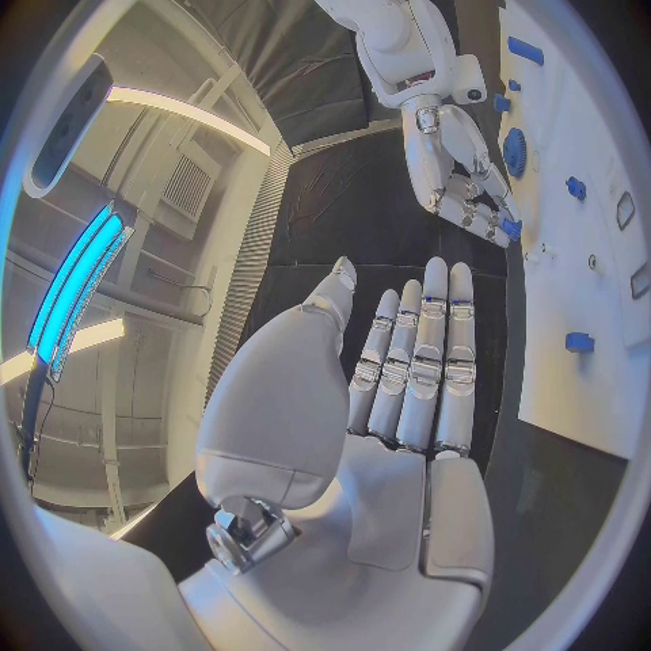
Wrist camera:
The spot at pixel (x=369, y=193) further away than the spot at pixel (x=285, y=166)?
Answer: nope
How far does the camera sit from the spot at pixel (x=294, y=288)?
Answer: 1.07 metres
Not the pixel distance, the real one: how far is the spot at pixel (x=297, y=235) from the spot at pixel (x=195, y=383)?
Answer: 1.44 metres
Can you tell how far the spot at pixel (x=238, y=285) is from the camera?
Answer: 1.43 metres
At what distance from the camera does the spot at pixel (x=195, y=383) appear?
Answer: 1.47 metres
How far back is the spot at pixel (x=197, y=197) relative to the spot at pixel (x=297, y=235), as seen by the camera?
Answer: 0.60 metres
